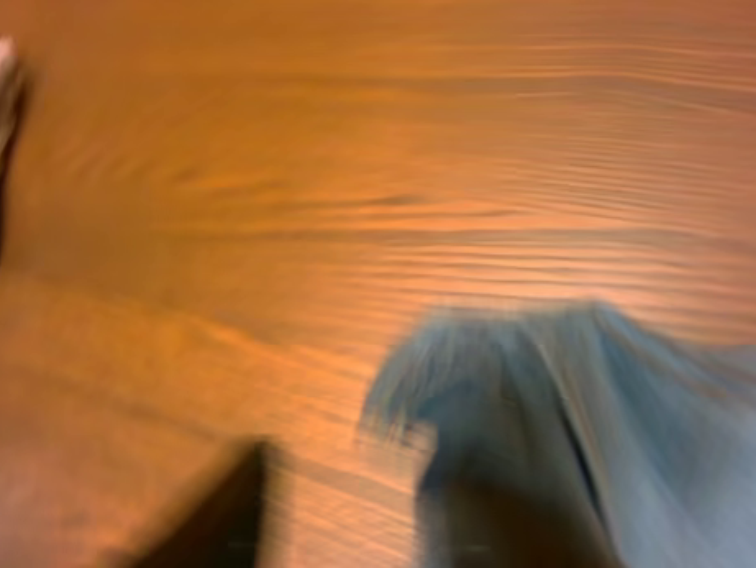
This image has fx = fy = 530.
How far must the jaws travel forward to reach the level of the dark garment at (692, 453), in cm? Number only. 14.9
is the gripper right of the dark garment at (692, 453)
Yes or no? No.
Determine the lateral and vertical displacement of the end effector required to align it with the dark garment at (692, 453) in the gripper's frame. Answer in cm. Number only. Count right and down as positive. [18.3, 13.8]
